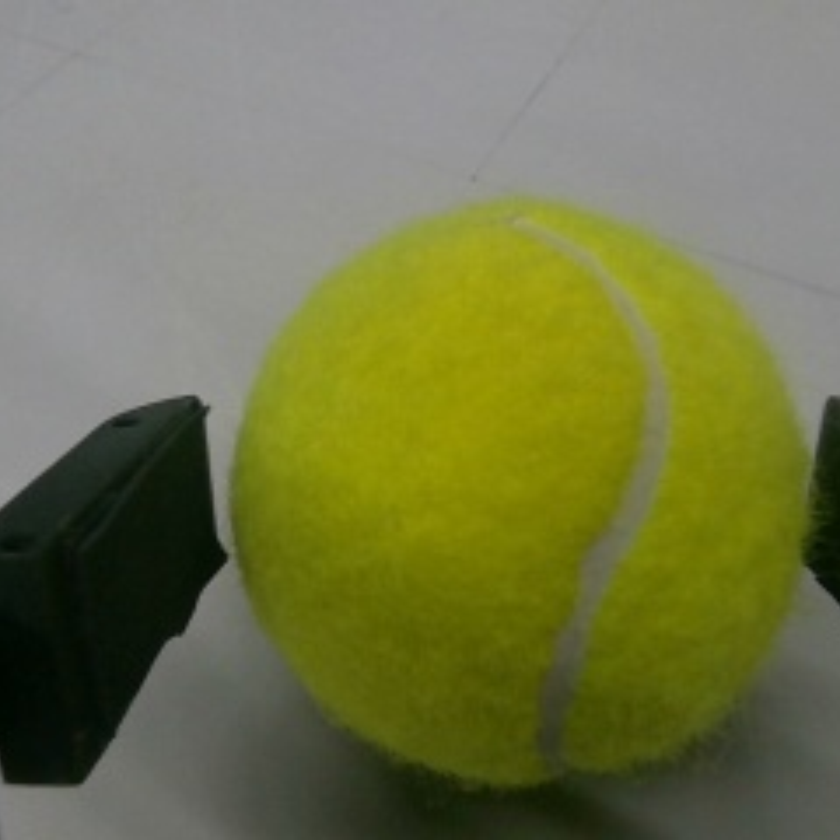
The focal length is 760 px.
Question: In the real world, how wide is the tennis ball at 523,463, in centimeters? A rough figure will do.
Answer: Somewhere near 6 cm.

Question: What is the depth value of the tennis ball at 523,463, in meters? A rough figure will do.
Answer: Estimated at 0.06 m.

